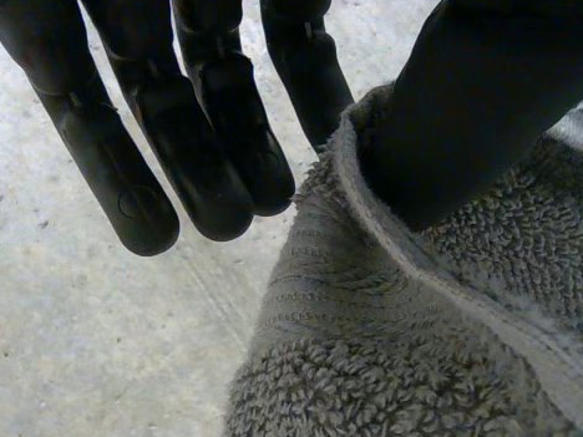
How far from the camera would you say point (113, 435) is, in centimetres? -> 54.8 centimetres
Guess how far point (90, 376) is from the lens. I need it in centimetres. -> 56.0 centimetres
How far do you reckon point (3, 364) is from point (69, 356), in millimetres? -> 70 millimetres
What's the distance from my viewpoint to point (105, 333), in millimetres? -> 581 millimetres
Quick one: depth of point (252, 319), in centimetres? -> 65.0 centimetres
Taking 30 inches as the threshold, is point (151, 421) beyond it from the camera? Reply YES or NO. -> NO
